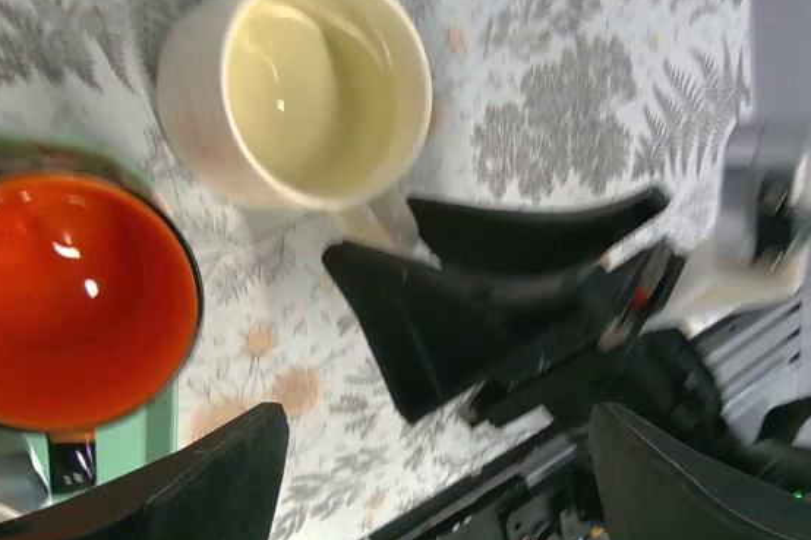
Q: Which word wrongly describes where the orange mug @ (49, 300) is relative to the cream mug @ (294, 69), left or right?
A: Right.
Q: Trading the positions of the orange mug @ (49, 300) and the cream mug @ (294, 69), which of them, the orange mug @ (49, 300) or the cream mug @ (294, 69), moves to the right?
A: The orange mug.
